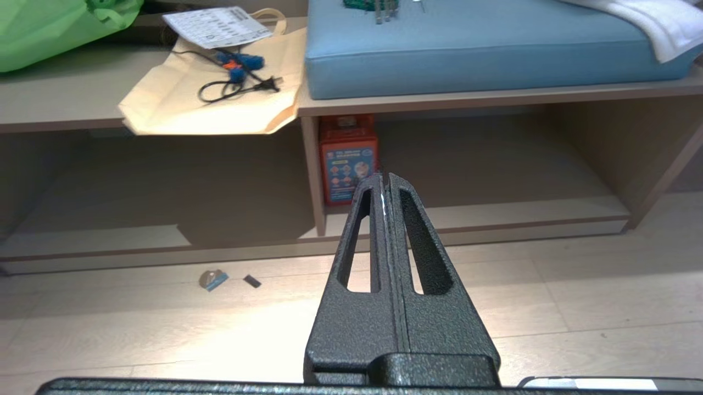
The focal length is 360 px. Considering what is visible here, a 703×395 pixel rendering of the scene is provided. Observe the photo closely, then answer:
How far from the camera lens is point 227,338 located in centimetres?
76.2

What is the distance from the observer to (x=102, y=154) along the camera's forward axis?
1104mm

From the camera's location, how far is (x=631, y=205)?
0.893 m

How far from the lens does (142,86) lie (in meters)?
0.630

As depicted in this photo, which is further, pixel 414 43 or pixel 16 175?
pixel 16 175

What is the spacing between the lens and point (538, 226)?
2.931 ft

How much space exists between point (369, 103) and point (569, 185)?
0.676 metres

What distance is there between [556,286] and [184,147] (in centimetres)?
111.4

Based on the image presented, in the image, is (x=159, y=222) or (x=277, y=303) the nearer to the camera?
(x=277, y=303)

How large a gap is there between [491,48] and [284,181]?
2.036ft

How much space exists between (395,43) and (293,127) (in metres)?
0.635

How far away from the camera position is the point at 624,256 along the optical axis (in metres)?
0.898

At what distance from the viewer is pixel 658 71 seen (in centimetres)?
65.1

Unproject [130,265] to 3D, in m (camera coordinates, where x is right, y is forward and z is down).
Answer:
(-0.557, 0.883, 0.162)

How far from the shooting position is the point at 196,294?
838 mm

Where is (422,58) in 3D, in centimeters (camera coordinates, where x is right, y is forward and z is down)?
(11.7, 60.4, -24.1)

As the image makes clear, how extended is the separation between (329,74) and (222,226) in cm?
49.6

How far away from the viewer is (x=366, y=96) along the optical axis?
63.8 centimetres

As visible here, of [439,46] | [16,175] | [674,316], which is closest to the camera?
[439,46]

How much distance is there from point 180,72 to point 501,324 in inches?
33.58

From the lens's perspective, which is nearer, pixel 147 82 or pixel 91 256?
pixel 147 82

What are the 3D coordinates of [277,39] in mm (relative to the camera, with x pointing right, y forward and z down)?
(-177, 830, -376)

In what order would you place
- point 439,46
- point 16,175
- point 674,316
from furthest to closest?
1. point 16,175
2. point 674,316
3. point 439,46
